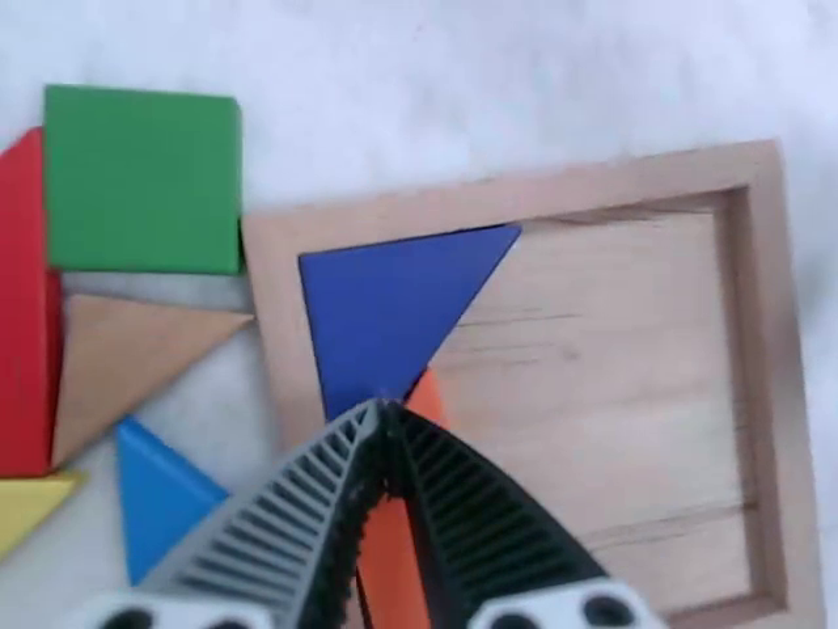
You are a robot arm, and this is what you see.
Find the true width of the green square.
Approximately 3.6 cm

